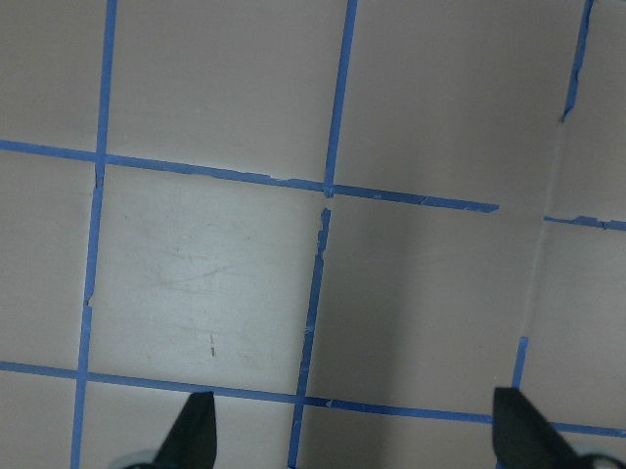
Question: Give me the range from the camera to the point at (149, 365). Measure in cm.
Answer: 49.9 cm

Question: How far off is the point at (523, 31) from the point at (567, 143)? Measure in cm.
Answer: 12.6 cm

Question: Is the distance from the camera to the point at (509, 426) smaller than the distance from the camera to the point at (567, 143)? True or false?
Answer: True

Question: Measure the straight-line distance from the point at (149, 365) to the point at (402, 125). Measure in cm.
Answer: 37.9 cm

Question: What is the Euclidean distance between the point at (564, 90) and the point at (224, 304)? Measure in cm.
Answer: 43.0 cm

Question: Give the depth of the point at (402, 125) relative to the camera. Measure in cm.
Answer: 47.9 cm

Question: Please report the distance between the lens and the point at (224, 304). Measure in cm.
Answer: 49.4 cm

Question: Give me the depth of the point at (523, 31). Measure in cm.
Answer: 47.2 cm

